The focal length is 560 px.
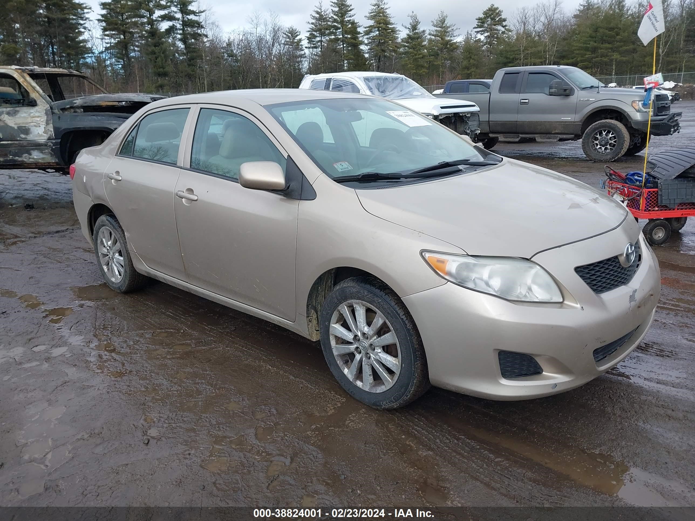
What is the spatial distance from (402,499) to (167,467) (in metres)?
1.14

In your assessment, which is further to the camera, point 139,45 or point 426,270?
point 139,45

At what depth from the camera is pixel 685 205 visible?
577 centimetres

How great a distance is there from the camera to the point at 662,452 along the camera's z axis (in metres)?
2.64

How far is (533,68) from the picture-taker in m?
13.3

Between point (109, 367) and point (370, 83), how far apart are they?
938 centimetres

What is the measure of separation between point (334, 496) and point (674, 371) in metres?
2.23

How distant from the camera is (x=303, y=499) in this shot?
2459 millimetres

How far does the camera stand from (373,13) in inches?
2238

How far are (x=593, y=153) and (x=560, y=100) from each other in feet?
4.79

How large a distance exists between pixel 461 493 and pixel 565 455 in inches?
23.3

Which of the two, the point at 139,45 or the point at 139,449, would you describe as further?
the point at 139,45

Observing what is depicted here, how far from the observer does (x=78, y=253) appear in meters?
6.41

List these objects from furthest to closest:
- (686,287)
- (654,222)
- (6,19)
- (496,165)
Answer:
1. (6,19)
2. (654,222)
3. (686,287)
4. (496,165)

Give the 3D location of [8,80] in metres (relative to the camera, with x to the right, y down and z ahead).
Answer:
(-5.52, -2.93, 9.12)

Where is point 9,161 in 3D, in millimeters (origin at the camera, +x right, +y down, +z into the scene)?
(-5345, -1561, 8883)

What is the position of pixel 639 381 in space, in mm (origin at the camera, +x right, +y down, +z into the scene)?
(1700, 706, 3266)

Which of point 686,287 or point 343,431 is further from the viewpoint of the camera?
point 686,287

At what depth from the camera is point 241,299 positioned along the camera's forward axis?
3.75 m

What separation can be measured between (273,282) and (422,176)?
1122 millimetres

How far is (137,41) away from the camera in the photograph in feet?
159

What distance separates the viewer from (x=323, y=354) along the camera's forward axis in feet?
11.8

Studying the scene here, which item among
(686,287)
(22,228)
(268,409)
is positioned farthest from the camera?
(22,228)
